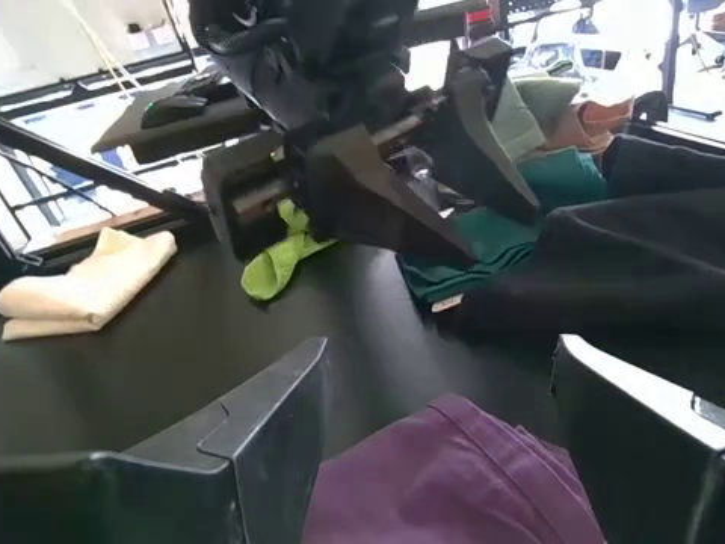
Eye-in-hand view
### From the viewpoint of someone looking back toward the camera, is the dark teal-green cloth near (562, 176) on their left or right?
left

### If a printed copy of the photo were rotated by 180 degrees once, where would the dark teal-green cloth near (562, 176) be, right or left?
left

